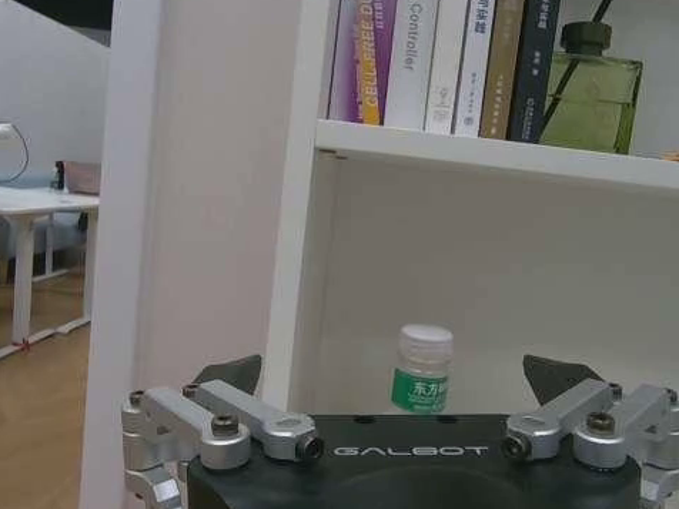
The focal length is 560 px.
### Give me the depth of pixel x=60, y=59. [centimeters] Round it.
504

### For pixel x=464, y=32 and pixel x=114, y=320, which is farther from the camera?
pixel x=114, y=320

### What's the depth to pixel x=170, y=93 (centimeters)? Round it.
62

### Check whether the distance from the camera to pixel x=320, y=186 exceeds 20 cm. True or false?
true

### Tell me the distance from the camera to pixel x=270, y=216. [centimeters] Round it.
63

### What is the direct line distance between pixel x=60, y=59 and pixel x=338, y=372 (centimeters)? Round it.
539

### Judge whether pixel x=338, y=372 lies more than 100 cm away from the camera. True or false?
false

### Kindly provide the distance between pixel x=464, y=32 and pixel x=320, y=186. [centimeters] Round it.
16

